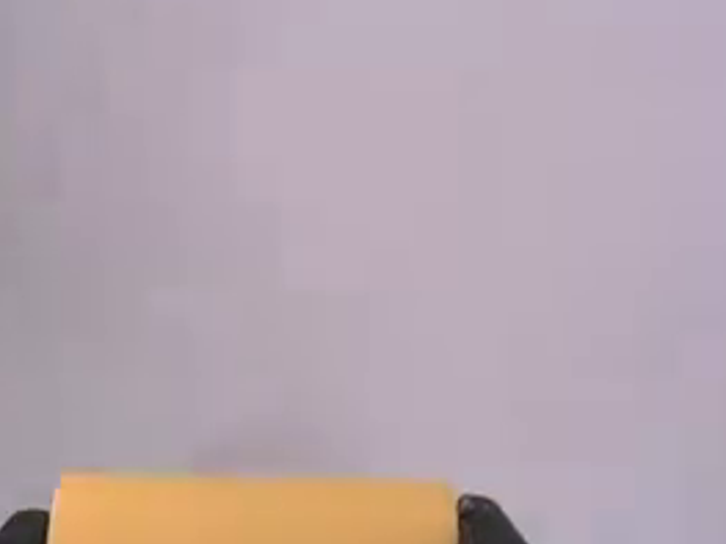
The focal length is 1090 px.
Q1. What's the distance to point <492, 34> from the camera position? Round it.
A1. 31 cm.

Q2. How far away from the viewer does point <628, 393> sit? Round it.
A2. 27 cm.

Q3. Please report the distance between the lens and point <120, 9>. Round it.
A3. 37 cm.

